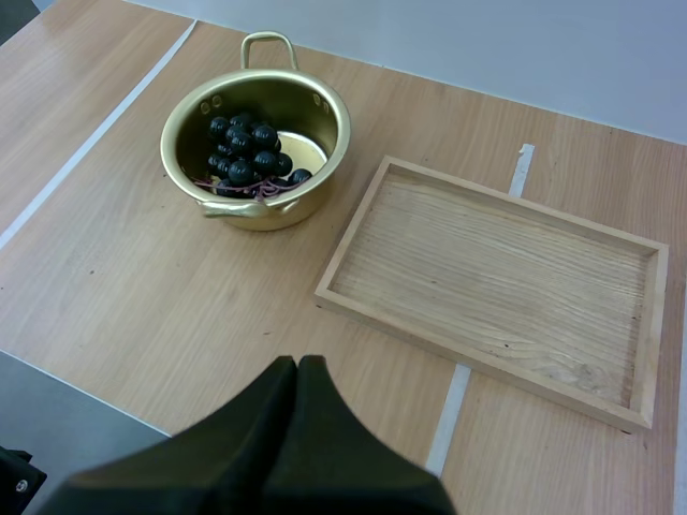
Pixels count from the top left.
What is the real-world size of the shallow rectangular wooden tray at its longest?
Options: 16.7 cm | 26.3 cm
26.3 cm
